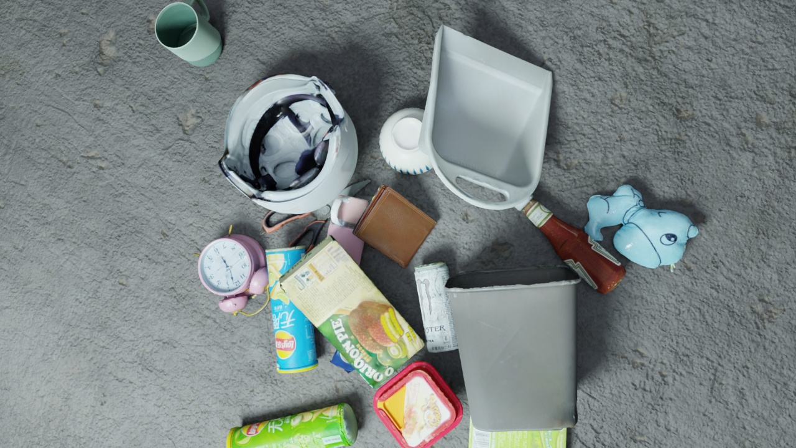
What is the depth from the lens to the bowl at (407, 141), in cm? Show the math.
Edges: (407, 107), (407, 174)
Actual size across the line of sight ~ 11.5 cm
Size in the image = 174 - 107 = 67 px
Focal length ~ 570 px
Depth = focal length * actual size / size in the image = 570 * 11.5 / 67 = 97.8 cm
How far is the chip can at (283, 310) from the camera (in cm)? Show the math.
Edges: (284, 248), (297, 372)
Actual size across the line of sight ~ 21.6 cm
Size in the image = sqrt((297 - 284)**2 + (372 - 248)**2) = 125 px
Depth = focal length * actual size / size in the image = 570 * 21.6 / 125 = 98.5 cm
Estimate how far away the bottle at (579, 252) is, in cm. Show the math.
Edges: (526, 203), (617, 285)
Actual size across the line of sight ~ 20.1 cm
Size in the image = sqrt((617 - 526)**2 + (285 - 203)**2) = 122 px
Depth = focal length * actual size / size in the image = 570 * 20.1 / 122 = 93.9 cm
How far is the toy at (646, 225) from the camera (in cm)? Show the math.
Edges: (587, 202), (683, 254)
Actual size across the line of sight ~ 17.7 cm
Size in the image = sqrt((683 - 587)**2 + (254 - 202)**2) = 109 px
Depth = focal length * actual size / size in the image = 570 * 17.7 / 109 = 92.6 cm
